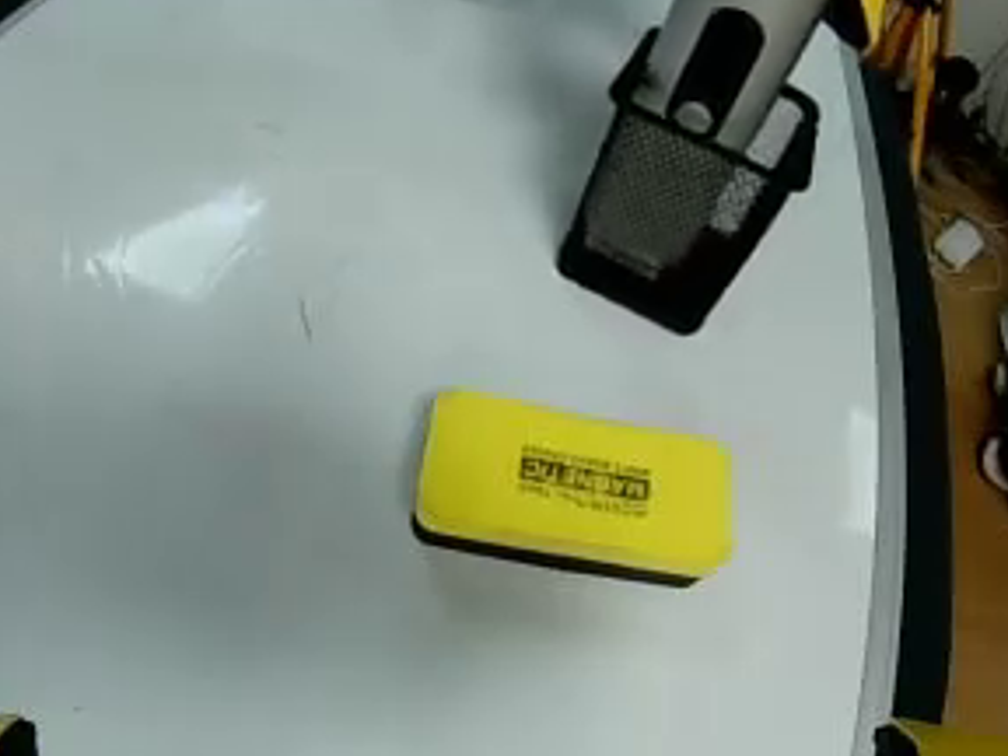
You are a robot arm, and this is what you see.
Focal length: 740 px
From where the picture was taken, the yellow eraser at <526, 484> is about 241 mm away.
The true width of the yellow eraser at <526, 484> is 51 mm.
